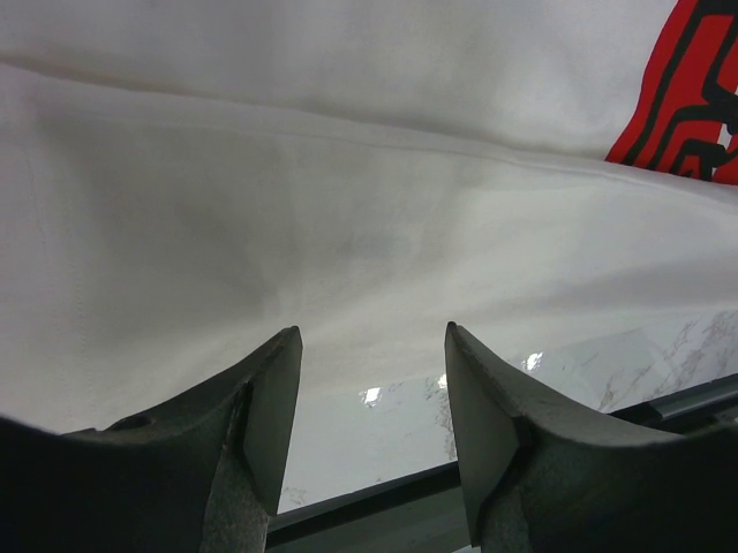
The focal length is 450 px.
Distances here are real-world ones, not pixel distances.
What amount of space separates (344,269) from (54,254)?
88 millimetres

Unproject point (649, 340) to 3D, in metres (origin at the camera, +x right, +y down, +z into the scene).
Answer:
(0.197, 0.045, 0.322)

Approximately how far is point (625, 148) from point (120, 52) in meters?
0.185

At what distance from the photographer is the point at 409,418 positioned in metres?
0.249

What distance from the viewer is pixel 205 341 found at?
0.523ft

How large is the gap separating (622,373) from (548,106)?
25.4cm

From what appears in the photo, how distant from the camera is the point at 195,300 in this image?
0.485 feet

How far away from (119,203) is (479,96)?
0.113 metres

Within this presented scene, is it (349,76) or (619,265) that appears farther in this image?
(619,265)

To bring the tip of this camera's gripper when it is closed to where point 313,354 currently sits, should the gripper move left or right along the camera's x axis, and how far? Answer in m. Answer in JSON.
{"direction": "left", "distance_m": 0.024}

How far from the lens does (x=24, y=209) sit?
112mm

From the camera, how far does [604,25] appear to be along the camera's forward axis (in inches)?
5.90

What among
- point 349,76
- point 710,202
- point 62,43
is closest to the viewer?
point 62,43

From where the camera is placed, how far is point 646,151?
0.640ft

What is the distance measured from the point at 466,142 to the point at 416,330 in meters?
0.087

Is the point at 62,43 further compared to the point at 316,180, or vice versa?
the point at 316,180

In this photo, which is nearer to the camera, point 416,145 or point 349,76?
point 349,76

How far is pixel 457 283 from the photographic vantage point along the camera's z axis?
197 mm

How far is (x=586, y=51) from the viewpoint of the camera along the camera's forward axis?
15.3 centimetres

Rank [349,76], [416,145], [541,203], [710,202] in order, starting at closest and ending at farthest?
[349,76] → [416,145] → [541,203] → [710,202]

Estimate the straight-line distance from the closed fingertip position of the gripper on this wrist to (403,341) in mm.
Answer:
58

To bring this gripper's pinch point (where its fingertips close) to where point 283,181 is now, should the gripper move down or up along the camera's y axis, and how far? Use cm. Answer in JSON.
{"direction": "up", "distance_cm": 4.8}

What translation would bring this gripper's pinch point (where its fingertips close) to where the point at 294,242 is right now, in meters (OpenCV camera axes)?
(-0.025, -0.031, 0.001)

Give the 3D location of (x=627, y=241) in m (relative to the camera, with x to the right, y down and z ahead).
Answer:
(0.130, -0.019, 0.231)

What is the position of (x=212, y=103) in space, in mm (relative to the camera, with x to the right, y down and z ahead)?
(-42, -45, 115)

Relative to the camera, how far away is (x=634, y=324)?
0.966ft

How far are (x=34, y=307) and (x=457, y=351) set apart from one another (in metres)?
0.120
